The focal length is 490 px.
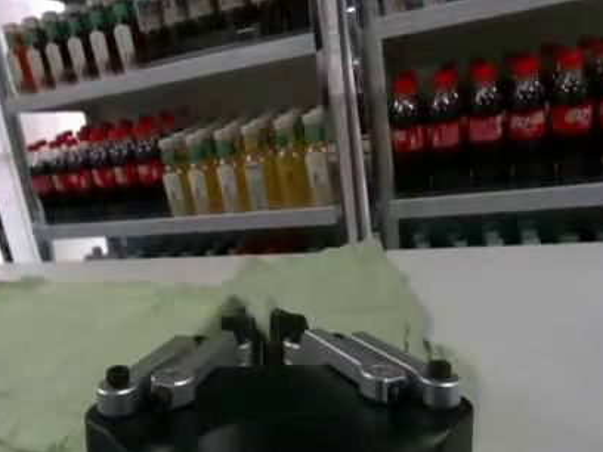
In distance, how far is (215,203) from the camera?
3.734ft

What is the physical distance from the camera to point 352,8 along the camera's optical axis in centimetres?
88.3

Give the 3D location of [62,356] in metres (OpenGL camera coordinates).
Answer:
(-0.216, -0.119, -0.425)

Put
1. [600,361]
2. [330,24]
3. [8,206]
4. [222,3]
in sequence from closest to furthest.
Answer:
[600,361] < [330,24] < [222,3] < [8,206]

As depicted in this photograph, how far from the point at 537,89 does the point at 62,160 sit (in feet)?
3.598

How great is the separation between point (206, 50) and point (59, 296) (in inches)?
27.64

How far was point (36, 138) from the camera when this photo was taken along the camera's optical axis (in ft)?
6.619

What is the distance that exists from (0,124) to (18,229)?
1.669 feet

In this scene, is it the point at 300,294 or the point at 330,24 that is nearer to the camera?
the point at 300,294

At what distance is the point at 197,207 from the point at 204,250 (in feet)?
0.764

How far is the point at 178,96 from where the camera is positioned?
1.414 metres

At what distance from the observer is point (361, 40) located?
0.929 metres

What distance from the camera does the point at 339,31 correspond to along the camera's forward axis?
84.8 centimetres

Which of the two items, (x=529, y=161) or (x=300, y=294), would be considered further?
(x=529, y=161)

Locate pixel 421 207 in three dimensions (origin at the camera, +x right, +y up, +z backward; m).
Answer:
(0.233, 0.037, -0.992)

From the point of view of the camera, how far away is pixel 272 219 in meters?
1.079

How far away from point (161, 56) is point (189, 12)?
0.406ft

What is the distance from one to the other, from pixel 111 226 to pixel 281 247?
0.437 metres

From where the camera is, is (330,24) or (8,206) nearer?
(330,24)

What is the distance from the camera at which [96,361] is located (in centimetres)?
40.5

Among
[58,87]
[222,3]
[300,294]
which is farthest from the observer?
[58,87]

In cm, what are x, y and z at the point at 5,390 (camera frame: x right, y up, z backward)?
(-24.2, -13.5, -37.7)

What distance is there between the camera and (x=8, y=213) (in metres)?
2.223
